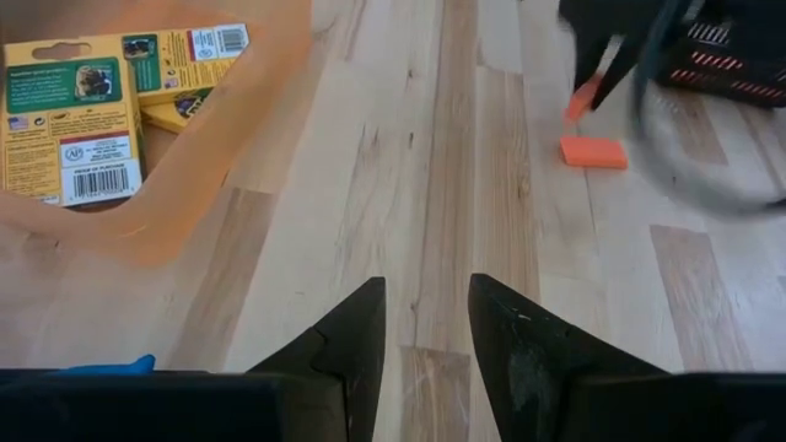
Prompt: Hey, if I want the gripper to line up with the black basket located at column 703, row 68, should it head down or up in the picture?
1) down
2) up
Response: 2) up

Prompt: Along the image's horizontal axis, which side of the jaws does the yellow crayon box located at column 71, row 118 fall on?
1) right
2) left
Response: 2) left

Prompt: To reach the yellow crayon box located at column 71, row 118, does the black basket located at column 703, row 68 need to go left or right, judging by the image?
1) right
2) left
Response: 2) left

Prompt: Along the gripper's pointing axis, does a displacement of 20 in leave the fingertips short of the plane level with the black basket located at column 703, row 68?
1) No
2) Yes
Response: 1) No

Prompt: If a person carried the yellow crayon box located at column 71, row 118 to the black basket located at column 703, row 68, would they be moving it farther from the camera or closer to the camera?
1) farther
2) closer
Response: 1) farther

